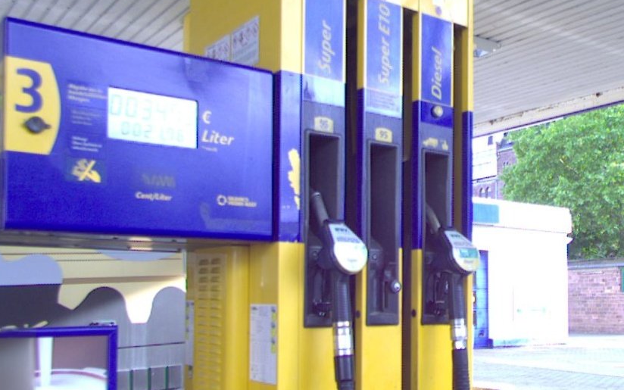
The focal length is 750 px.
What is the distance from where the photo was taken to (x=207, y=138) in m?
1.39

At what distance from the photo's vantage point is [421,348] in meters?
10.4

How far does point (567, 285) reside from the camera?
2455 centimetres

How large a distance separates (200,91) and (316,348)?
19.7 m

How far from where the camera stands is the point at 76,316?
5185 millimetres

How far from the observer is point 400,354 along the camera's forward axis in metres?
10.2

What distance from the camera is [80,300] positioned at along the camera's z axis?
16.6 ft

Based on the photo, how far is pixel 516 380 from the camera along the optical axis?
13059 millimetres

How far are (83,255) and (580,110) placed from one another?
9.82m

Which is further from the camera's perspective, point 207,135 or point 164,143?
point 164,143

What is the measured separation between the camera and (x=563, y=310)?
24.3 meters

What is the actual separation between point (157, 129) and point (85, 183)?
0.49 feet

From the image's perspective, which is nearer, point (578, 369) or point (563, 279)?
point (578, 369)

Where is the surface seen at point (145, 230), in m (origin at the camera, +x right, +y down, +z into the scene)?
(-0.32, 0.07, 1.52)

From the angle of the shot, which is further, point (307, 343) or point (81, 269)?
point (307, 343)

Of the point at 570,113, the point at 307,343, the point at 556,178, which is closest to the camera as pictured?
the point at 570,113

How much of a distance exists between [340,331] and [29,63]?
18915 millimetres

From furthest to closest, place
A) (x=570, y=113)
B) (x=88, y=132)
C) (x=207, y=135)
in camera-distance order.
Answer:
(x=570, y=113), (x=207, y=135), (x=88, y=132)

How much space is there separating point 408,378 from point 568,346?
14.2 m

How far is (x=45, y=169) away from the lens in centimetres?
143

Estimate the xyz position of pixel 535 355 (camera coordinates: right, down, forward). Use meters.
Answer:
(6.11, 4.21, 19.77)

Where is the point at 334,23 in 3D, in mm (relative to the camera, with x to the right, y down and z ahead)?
(59, -379, 1794)

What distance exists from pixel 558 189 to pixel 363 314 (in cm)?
1959
